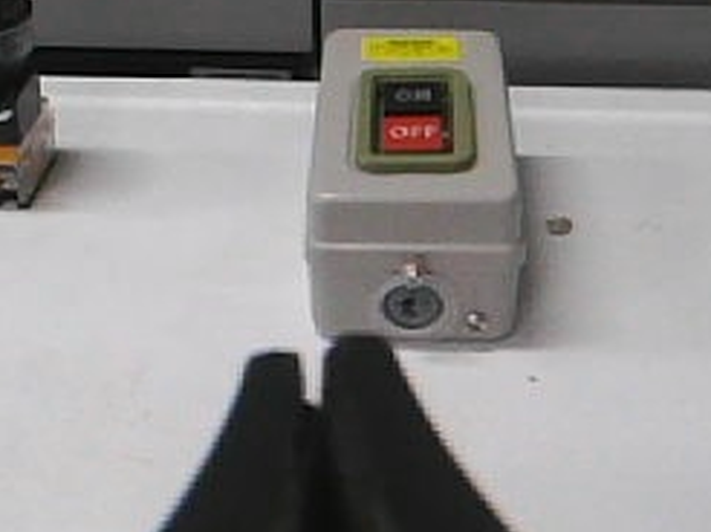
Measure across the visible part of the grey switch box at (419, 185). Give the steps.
Actual span ~ 5.6 cm
Endpoints: (310, 185), (518, 185)
Apparent span = 518 - 310 = 208 px
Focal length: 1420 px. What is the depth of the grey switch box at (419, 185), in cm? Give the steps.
Depth = focal length * actual span / apparent span = 1420 * 5.6 / 208 = 38.2 cm
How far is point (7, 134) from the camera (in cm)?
45.2
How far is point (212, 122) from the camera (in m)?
0.514
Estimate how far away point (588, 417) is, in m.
0.374
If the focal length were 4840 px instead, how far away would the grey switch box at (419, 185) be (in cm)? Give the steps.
Depth = focal length * actual span / apparent span = 4840 * 5.6 / 208 = 130.3 cm
